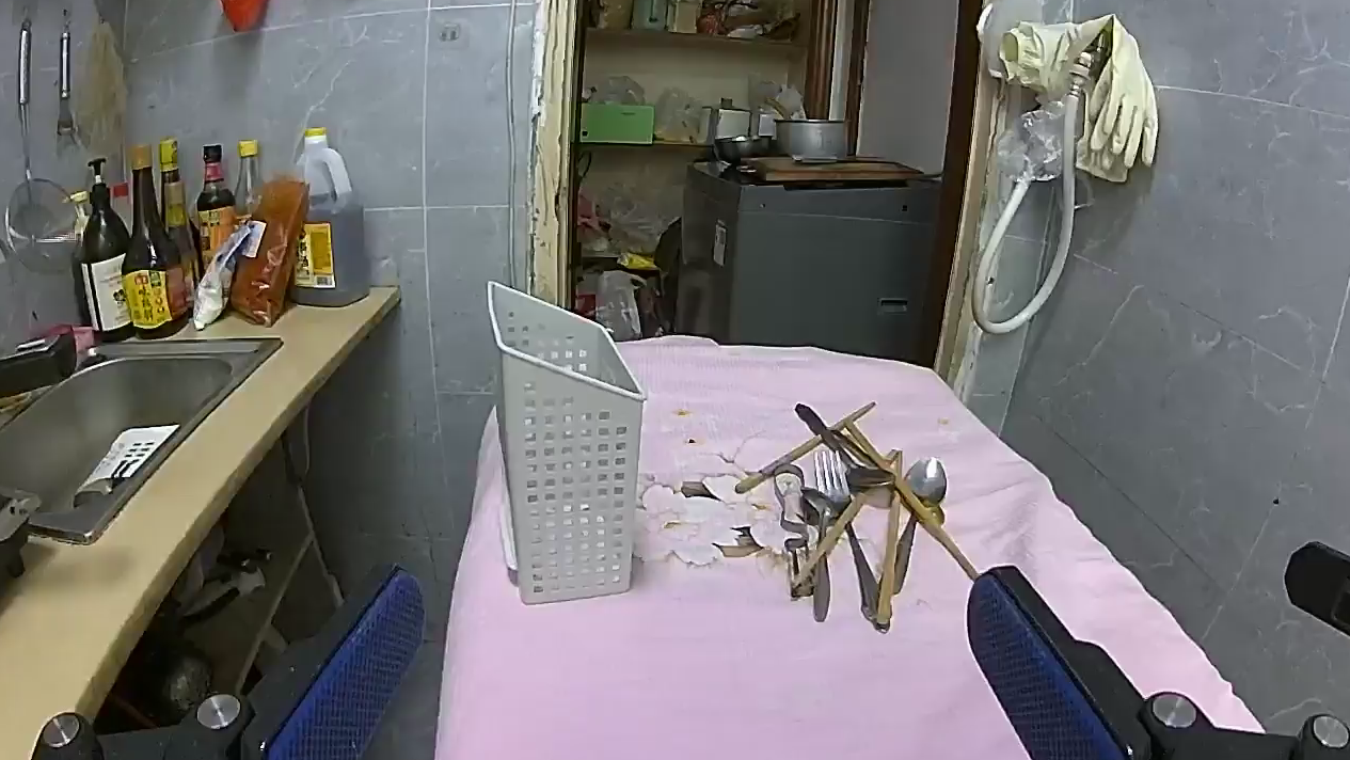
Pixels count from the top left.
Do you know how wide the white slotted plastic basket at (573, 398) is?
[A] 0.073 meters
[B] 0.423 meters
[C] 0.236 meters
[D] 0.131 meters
[A]
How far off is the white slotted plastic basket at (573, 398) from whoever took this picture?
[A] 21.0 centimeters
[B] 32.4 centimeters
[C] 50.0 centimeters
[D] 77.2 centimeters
[B]
